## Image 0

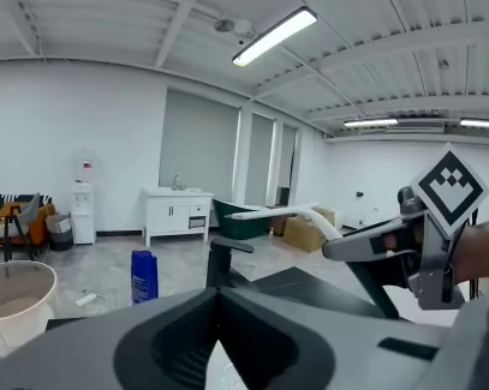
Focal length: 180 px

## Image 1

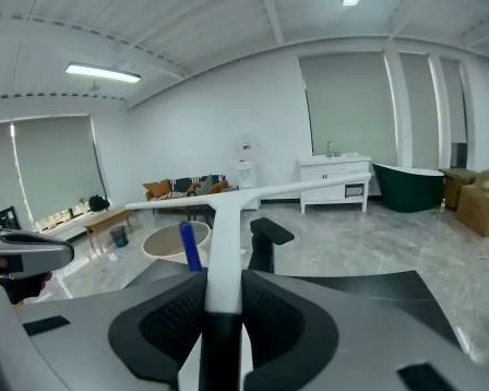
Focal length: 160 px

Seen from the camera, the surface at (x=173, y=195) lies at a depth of 10.3 feet.
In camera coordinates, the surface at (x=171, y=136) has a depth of 10.3 feet.
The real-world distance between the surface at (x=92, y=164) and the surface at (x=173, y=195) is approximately 6.3 feet.
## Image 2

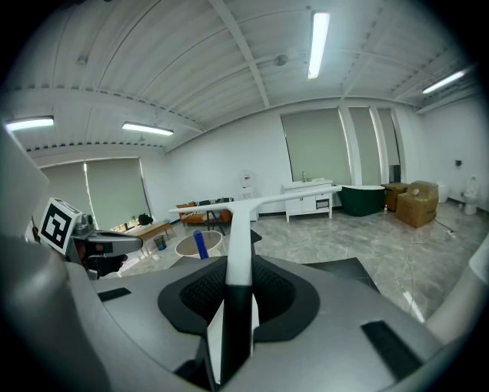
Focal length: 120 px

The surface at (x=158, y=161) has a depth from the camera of 10.8 feet.
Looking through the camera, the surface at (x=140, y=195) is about 9.1 feet away.
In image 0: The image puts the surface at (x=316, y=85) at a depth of 9.5 feet.
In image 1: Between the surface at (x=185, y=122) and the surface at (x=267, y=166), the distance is 6.1 feet.
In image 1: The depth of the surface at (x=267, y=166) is 9.3 feet.
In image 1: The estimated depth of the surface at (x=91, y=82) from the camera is 5.9 feet.
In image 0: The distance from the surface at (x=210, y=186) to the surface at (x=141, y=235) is 4.9 feet.
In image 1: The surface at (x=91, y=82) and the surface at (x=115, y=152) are 5.2 feet apart.
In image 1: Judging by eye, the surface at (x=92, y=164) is 8.4 feet from the camera.
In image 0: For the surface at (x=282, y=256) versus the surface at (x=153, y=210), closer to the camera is the surface at (x=153, y=210).
